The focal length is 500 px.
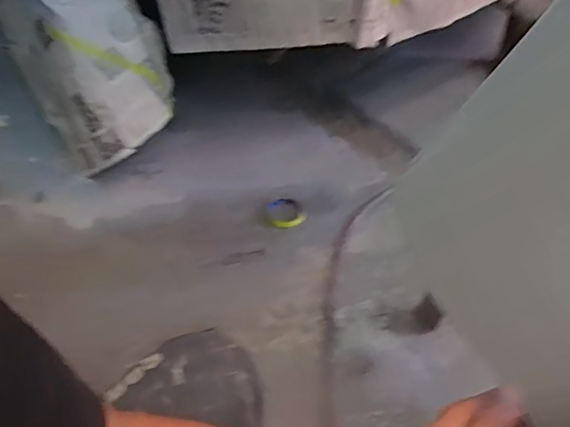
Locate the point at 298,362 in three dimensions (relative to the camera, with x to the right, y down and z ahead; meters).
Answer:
(0.024, 0.260, 0.880)

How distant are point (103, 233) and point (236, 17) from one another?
0.554m

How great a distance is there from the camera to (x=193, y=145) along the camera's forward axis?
1308mm

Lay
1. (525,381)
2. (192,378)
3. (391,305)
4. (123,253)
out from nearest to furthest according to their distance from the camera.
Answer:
(525,381), (192,378), (391,305), (123,253)

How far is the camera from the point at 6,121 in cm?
137.3

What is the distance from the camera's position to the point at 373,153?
132.4cm

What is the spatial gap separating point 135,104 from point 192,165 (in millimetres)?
277

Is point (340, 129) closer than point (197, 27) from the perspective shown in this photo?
No

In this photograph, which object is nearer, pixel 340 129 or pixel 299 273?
pixel 299 273

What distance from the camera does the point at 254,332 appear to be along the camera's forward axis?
927mm

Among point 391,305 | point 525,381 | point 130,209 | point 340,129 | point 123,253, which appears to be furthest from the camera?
point 340,129

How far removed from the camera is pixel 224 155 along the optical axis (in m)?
1.293

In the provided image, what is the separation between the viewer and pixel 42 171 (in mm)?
1304

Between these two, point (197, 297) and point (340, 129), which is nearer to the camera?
point (197, 297)

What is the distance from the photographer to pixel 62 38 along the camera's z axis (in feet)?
3.023

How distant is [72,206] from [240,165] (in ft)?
1.400

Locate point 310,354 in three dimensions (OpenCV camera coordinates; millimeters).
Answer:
(45, 249, 887)

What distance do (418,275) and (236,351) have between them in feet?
1.873

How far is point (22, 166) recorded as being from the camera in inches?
51.07

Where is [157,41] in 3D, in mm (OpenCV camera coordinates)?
(-273, -368, 1080)

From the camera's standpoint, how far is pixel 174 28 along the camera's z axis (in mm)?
1007

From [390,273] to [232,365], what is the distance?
0.590 m

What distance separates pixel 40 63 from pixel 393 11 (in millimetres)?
775
